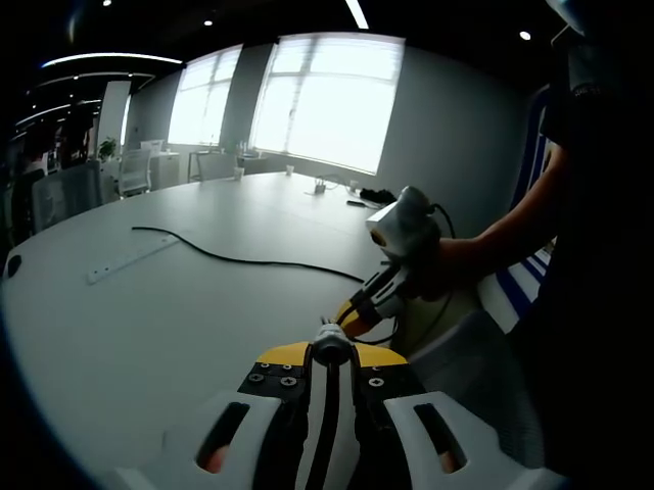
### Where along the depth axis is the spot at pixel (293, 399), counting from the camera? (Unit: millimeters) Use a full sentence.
From the lens, the spot at pixel (293, 399) is about 62 mm away.

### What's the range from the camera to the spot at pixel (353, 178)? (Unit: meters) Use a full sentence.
The z-distance from the camera to the spot at pixel (353, 178) is 2.464 m.

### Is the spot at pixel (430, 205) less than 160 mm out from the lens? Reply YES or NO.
NO

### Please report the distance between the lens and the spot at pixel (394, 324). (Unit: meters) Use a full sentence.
Along the camera's viewing axis, the spot at pixel (394, 324) is 0.415 m out.

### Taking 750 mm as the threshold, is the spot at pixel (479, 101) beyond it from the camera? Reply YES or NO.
YES

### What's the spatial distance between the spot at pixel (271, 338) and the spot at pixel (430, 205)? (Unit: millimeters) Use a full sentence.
The spot at pixel (430, 205) lies at a distance from the spot at pixel (271, 338) of about 300 mm.

